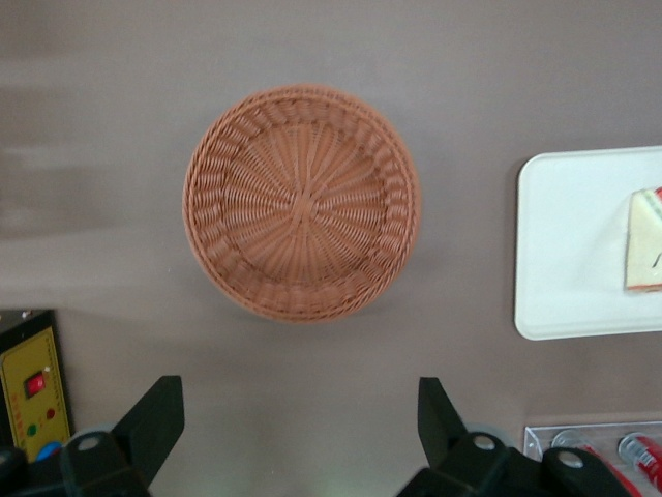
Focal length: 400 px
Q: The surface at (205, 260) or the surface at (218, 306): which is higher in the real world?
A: The surface at (205, 260)
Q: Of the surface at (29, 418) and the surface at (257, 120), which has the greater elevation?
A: The surface at (29, 418)
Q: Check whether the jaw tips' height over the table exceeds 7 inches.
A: Yes
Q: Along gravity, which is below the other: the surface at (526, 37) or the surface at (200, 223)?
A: The surface at (526, 37)
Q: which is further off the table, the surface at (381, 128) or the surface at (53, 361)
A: The surface at (381, 128)
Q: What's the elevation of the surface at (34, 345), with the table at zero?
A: 2.2 inches
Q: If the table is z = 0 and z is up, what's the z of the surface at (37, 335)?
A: 1.9 inches
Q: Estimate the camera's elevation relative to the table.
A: 21.7 inches
